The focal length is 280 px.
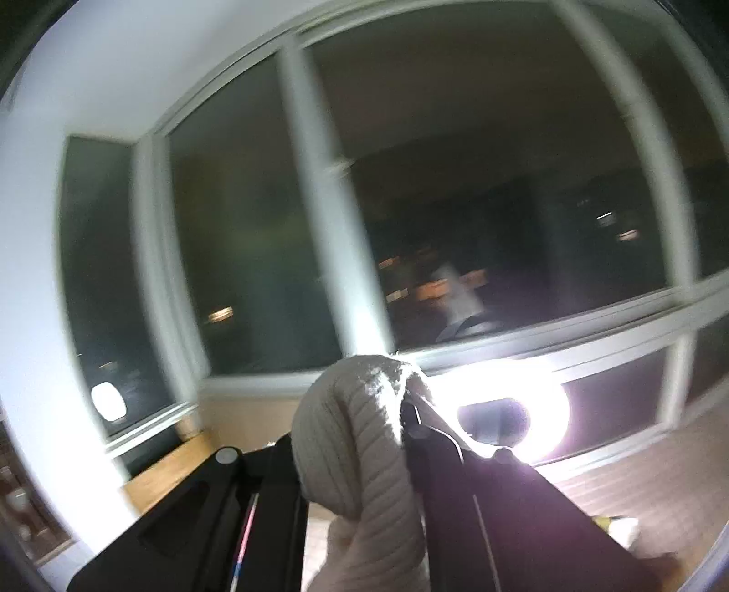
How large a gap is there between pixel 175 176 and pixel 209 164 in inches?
8.30

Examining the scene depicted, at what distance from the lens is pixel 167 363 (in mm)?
787

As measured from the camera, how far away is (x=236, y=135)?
0.66m

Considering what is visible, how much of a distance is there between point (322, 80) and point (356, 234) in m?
0.45

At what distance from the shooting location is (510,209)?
1.690 feet

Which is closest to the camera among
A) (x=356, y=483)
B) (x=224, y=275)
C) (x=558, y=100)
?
(x=356, y=483)

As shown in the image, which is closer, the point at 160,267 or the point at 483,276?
the point at 483,276

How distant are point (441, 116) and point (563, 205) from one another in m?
0.34

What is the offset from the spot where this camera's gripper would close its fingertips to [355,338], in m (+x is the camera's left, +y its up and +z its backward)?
(0.024, -0.043, -0.511)

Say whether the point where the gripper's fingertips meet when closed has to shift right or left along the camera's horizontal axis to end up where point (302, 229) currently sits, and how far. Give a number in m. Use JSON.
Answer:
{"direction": "left", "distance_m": 0.150}

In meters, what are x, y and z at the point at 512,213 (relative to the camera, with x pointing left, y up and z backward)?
(-0.313, 0.192, -0.515)

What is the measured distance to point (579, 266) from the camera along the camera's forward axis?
1.595ft

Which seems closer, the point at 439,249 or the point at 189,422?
the point at 439,249

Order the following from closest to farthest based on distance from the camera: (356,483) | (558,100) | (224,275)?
(356,483)
(558,100)
(224,275)

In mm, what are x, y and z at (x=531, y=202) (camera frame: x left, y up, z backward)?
(-356, 218, -495)

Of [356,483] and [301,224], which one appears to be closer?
[356,483]

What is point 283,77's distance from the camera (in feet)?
1.89

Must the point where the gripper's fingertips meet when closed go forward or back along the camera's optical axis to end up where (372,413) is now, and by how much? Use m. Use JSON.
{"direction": "back", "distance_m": 0.049}

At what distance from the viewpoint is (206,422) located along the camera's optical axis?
82.3 centimetres

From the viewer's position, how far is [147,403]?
0.69 metres

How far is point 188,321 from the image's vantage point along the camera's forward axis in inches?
32.81

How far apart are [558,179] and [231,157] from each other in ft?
2.82

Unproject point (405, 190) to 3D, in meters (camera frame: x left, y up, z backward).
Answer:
(-0.088, 0.247, -0.571)

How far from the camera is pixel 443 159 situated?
532mm

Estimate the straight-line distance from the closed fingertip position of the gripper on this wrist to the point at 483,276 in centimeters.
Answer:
51.1

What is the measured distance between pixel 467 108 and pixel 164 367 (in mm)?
1187

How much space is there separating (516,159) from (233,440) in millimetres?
1133
